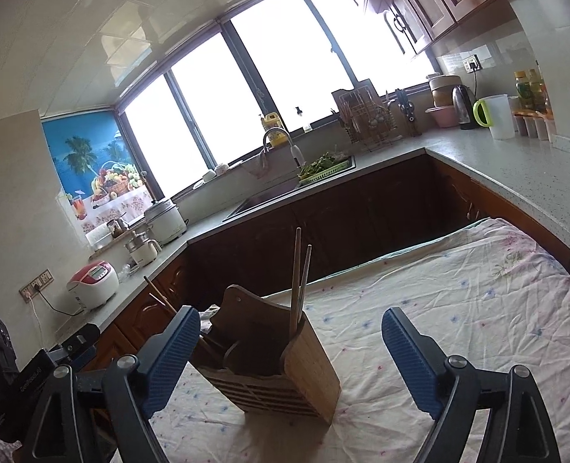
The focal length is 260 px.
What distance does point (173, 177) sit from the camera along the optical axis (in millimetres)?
2231

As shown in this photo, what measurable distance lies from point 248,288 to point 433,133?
143.1cm

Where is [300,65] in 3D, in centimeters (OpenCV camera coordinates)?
(10.6, -122.7, 161.7)

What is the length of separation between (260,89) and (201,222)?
111.7 centimetres

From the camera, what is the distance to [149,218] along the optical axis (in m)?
1.740

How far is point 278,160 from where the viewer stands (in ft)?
5.667

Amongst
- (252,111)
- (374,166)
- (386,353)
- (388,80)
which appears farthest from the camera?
(252,111)

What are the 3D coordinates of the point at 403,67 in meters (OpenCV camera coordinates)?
(0.843, -1.191, 1.427)

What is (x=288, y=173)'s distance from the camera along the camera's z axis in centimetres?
174.8

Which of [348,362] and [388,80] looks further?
[388,80]

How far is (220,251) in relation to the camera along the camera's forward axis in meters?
1.495

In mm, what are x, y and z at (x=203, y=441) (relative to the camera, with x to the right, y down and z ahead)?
(-123, 310, 272)

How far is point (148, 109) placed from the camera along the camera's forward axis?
199.1cm

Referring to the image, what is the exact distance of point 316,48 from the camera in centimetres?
153.5

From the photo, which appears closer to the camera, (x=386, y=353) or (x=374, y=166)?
(x=386, y=353)

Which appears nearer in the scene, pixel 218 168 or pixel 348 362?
pixel 348 362

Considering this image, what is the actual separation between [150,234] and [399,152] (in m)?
1.755

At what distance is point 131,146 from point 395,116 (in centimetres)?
229.9

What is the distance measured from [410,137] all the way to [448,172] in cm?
58.9

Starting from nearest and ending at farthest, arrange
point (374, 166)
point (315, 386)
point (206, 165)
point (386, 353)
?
point (315, 386)
point (386, 353)
point (374, 166)
point (206, 165)

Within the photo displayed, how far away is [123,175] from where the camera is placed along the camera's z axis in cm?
195.9

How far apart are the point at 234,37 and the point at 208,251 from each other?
1670 millimetres

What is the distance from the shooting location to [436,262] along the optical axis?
0.413 meters
